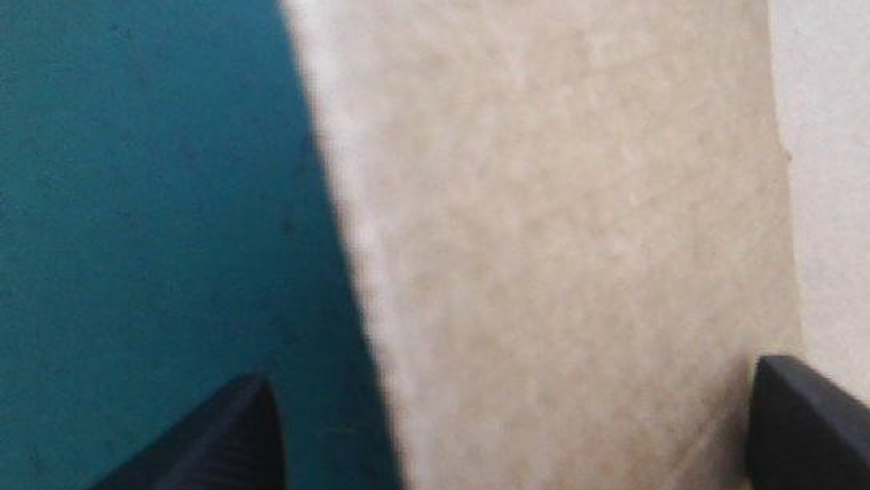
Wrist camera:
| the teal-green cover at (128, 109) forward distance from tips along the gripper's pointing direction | 6.8 cm |
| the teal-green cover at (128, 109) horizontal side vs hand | left |
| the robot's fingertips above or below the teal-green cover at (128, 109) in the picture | below |
